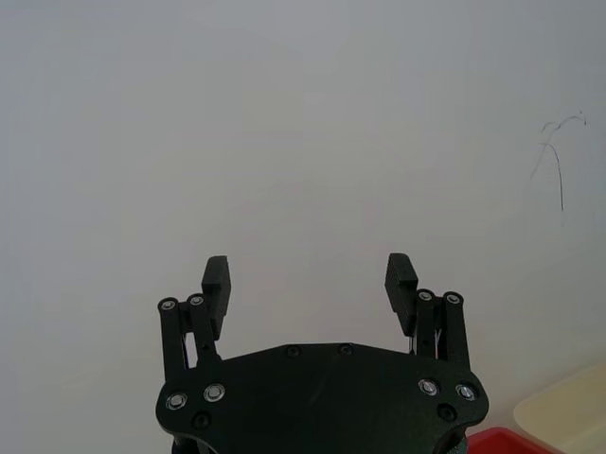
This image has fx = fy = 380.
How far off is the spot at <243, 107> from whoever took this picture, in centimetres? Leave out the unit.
42.6
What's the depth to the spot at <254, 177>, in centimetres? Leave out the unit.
43.1
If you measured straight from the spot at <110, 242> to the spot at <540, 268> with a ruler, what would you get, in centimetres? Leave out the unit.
58.8
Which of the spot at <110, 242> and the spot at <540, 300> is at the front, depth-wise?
spot at <110, 242>
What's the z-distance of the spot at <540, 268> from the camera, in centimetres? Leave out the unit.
56.2
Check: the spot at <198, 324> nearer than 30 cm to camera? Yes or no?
Yes
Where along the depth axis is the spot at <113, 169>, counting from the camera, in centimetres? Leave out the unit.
38.3
